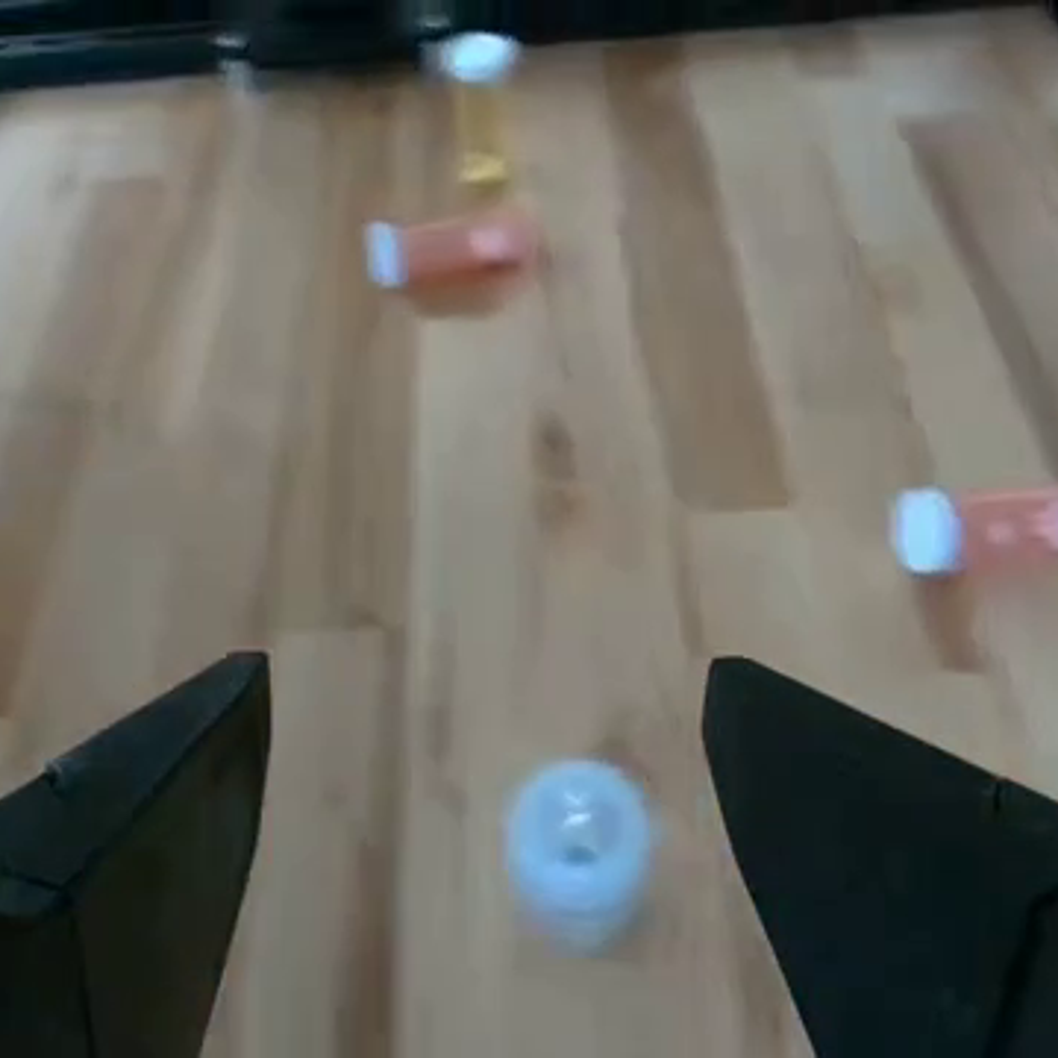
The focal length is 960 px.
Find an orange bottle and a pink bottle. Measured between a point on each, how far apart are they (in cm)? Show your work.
Orange bottle: pixel (477, 245), depth ≈ 41.1 cm
Pink bottle: pixel (959, 530), depth ≈ 29.7 cm
Gap in the image plane ≈ 19.1 cm
Depth gap = 41.1 − 29.7 = 11.4 cm
Total distance = √(gap in the image plane² + depth gap²) = √(19.1² + 11.4²) = 22.2 cm
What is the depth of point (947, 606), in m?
0.300
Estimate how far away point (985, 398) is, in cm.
34.6
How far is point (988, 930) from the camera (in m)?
0.063
